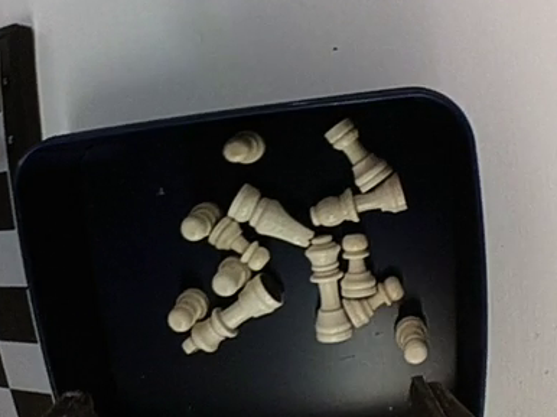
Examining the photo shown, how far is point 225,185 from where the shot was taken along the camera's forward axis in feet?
0.763

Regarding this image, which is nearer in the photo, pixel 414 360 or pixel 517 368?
pixel 414 360

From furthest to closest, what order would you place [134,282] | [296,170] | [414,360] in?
[134,282]
[296,170]
[414,360]

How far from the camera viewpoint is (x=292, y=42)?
22.1 centimetres

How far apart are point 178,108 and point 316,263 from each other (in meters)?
0.098

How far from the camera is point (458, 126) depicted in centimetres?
16.4

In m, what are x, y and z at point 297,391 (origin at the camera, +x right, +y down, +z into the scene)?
(0.010, 0.094, 0.243)

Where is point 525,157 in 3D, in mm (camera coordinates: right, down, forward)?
(116, -22, 213)

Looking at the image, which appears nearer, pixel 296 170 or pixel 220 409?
pixel 296 170

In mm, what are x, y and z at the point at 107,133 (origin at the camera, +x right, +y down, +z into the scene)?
(-65, -28, 180)

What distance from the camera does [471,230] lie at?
0.176 meters

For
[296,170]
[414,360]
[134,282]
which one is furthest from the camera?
[134,282]

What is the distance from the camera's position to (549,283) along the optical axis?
0.219 meters

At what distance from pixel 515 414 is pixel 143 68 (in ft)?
0.867

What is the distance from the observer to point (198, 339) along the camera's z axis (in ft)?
0.753

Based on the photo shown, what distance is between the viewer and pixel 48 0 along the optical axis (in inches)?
9.23

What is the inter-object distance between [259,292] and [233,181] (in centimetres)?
5.3

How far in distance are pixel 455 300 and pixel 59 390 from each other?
0.188m

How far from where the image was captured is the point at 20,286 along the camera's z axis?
243 millimetres

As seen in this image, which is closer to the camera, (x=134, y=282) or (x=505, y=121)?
(x=505, y=121)

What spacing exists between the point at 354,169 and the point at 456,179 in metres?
0.045

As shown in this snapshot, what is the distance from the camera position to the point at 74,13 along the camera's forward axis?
233mm
